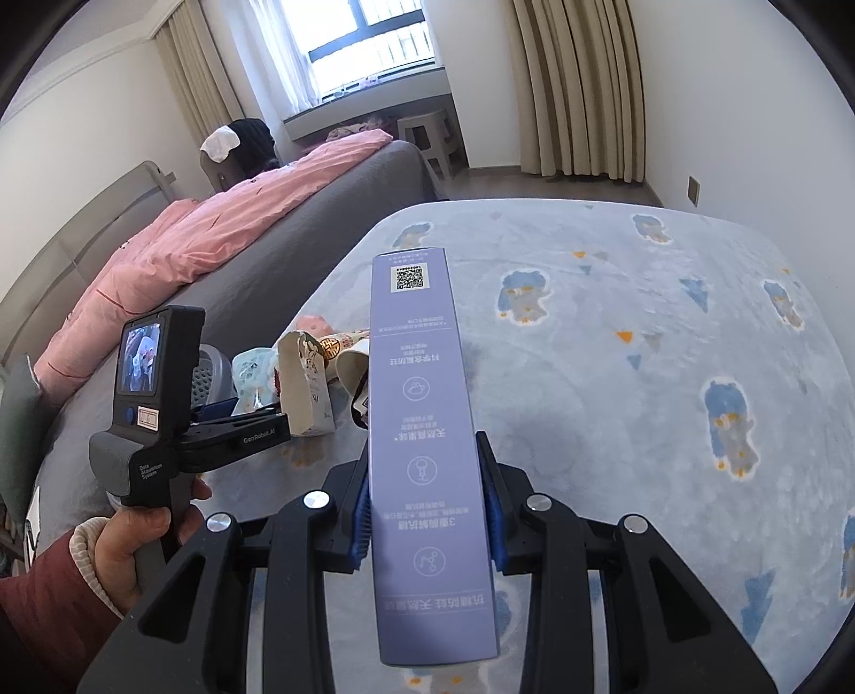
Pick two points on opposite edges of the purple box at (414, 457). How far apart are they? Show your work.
Real size ≈ 3.1 cm
Edge pixels: (369, 462), (476, 452)
Apparent size = √((476 - 369)² + (462 - 452)²) = 107 px
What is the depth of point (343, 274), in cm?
42.7
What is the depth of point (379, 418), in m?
0.10
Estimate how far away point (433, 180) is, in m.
1.05
